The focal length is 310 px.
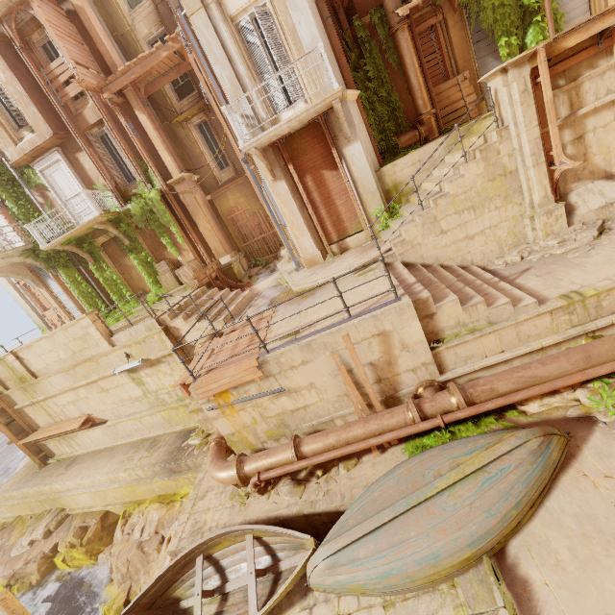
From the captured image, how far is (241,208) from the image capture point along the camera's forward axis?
53.7 ft

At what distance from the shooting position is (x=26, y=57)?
12.9 meters

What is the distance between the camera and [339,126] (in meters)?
9.69

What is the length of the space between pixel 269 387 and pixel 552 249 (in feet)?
26.1

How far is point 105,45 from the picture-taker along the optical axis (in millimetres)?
12617

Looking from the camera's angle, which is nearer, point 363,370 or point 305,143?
point 363,370

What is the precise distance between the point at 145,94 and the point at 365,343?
15.8m

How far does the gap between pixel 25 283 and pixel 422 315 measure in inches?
904

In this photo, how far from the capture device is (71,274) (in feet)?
53.5

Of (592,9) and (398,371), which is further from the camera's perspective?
(592,9)

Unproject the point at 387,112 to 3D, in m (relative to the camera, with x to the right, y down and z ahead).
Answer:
(2.94, -7.14, 11.28)

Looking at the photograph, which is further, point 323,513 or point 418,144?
point 418,144

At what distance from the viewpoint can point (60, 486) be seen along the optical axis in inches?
523

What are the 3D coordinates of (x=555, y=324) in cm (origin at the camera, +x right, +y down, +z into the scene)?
(509, 34, 630)

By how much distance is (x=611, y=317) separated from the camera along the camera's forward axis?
20.1 ft

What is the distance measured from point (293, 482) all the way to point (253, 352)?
350 centimetres

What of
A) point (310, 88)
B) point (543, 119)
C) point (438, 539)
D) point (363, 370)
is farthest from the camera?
point (310, 88)

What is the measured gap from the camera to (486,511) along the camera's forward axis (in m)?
4.81

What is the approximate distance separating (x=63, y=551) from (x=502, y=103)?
826 inches

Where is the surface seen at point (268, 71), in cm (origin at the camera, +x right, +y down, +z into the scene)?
(-126, -762, 993)

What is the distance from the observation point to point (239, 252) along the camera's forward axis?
17141mm

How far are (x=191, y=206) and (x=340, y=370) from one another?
1215 centimetres

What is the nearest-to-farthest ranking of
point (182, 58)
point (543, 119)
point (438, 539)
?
point (438, 539)
point (543, 119)
point (182, 58)
